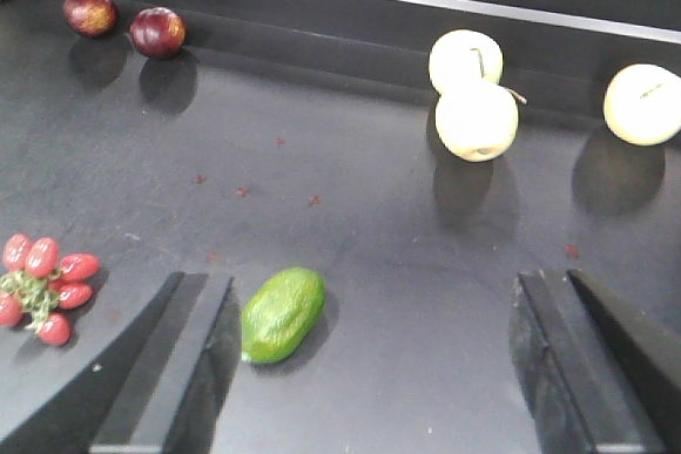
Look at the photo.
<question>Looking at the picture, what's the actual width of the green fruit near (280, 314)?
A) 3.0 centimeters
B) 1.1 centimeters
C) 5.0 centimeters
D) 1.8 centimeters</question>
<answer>C</answer>
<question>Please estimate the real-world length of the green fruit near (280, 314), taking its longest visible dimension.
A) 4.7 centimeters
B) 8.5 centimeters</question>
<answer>B</answer>
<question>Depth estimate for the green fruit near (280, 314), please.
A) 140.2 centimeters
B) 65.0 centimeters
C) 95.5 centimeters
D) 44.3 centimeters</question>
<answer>D</answer>
